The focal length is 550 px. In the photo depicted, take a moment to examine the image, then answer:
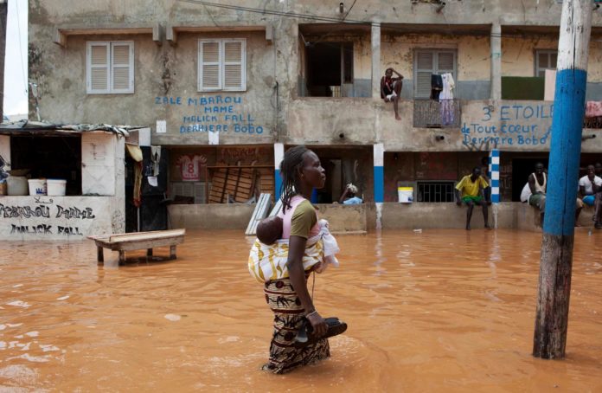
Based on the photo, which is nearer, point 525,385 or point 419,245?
point 525,385

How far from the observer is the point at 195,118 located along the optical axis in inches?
674

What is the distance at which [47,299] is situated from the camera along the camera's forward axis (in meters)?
5.88

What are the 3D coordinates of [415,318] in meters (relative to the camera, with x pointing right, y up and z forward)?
(1.02, -1.08, 4.91)

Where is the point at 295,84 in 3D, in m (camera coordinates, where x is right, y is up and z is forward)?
(-0.17, 3.43, 16.88)

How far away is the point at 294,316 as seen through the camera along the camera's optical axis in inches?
131

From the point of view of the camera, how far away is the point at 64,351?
4.01m

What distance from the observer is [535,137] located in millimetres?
17125

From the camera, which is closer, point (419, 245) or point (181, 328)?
point (181, 328)

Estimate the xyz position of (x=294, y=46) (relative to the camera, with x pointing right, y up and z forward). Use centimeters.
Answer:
(-20, 456, 1675)

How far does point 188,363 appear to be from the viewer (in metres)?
3.74

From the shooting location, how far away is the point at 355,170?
1905 cm

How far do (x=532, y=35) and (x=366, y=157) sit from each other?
6739 mm

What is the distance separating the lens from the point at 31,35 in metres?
17.1

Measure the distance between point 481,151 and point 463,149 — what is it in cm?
140

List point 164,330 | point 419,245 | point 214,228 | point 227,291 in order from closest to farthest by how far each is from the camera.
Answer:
point 164,330 → point 227,291 → point 419,245 → point 214,228

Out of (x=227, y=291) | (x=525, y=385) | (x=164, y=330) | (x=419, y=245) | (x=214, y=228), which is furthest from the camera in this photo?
(x=214, y=228)

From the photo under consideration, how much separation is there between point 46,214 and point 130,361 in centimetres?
1043

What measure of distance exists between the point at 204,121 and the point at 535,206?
984 cm

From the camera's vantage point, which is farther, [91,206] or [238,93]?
[238,93]

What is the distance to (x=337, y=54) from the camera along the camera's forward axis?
19.5 m

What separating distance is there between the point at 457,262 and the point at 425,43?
38.1 feet

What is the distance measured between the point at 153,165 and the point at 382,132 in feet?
23.0
